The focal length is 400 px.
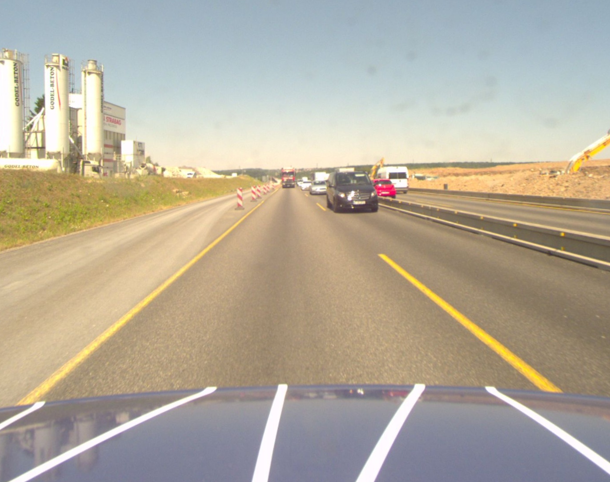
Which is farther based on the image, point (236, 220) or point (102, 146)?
point (102, 146)

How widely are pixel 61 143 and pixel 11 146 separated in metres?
5.78

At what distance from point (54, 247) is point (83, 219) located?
9.52m

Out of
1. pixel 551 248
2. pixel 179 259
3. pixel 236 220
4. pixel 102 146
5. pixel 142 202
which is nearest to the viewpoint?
pixel 551 248

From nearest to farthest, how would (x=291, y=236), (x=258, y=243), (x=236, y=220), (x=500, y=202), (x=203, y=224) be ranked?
(x=258, y=243), (x=291, y=236), (x=203, y=224), (x=236, y=220), (x=500, y=202)

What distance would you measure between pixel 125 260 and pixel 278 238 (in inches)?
166

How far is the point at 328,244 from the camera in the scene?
1042 cm

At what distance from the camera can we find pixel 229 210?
2282 cm

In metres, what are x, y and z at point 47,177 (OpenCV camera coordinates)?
(-14.30, -3.50, 21.32)

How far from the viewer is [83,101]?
54023 mm

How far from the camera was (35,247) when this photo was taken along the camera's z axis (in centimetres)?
1149

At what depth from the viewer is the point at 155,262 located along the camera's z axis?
28.3 ft

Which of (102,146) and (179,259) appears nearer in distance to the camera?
(179,259)

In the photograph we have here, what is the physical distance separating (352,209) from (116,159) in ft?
221

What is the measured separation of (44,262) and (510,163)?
8449 cm

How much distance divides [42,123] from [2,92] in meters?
11.7

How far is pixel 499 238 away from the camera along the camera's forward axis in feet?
31.9

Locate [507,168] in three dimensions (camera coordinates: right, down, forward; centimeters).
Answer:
(3761, -1391, 7694)

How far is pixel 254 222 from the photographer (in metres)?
15.9

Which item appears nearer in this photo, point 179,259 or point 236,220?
point 179,259

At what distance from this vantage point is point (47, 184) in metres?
20.6

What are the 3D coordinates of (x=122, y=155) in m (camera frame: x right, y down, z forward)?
(-35.54, -16.39, 74.73)

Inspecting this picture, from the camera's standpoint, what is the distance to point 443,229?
1245cm
